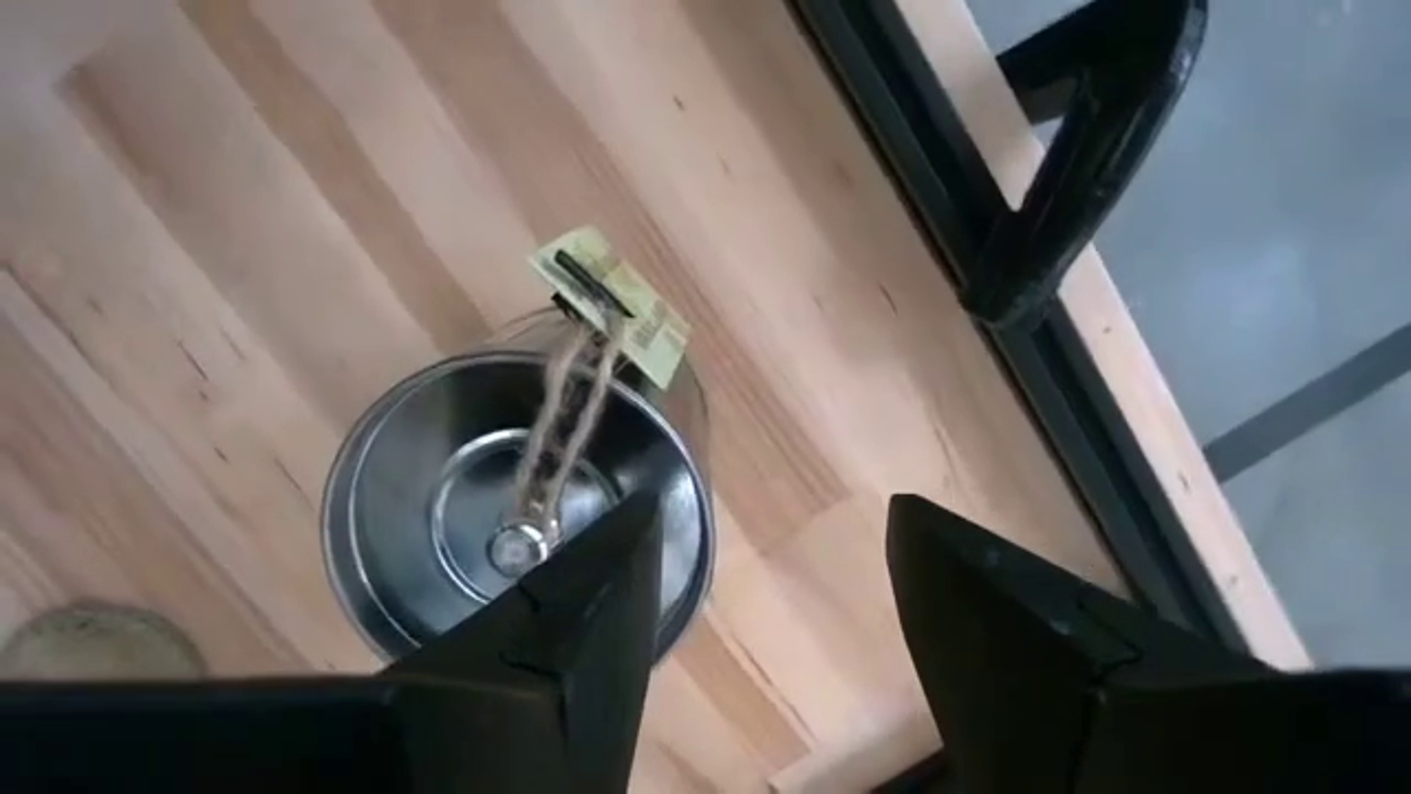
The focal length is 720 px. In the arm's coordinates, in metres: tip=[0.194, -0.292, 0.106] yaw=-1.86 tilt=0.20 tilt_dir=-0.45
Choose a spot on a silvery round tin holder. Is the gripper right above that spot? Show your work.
Silvery round tin holder: at (419, 495)
Spot straight below the gripper: (740, 399)
Error right in the image: about -0.067 m
Error up in the image: about -0.005 m
Image right, in the arm's axes = (cos(yaw), sin(yaw)) = (cos(-1.86), sin(-1.86)) = (-0.285, -0.958)
Image up, in the arm's axes = (-sin(yaw), cos(yaw)) = (0.958, -0.285)
Move = error right * image right + error up * image up = -0.067 * (-0.285, -0.958) + (-0.005) * (0.958, -0.285) = (0.014, 0.066) m
Goal = tip + move = (0.194, -0.292) + (0.014, 0.066) = (0.208, -0.226) m
Length of the move = sqrt(0.014^2 + 0.066^2) = 0.067 m
Lined up (within 0.02 m)? 0.067 >= 0.02, so no
